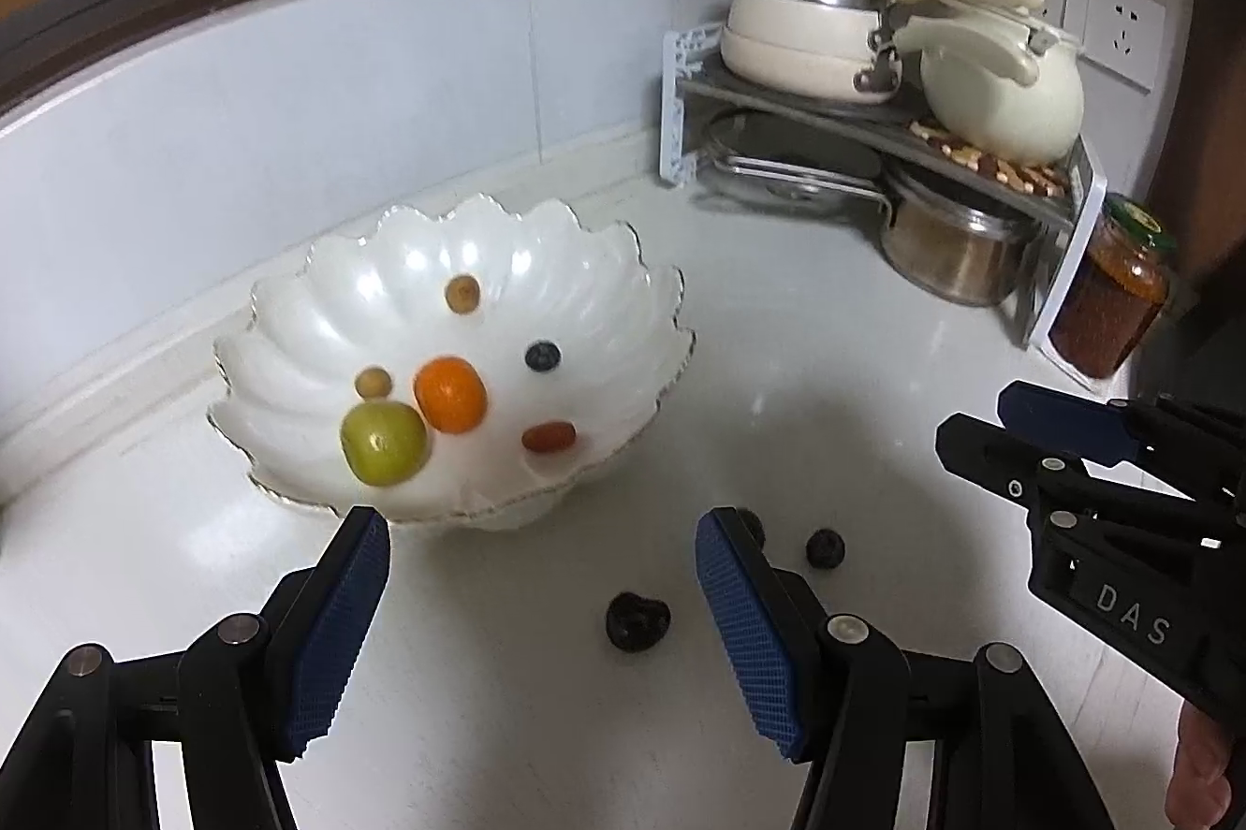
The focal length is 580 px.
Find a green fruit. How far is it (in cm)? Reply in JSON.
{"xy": [385, 440], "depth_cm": 28.7}
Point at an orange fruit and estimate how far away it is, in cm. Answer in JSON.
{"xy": [447, 385], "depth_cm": 31.4}
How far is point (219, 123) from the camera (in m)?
0.33
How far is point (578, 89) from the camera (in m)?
0.50
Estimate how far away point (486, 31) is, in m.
0.41
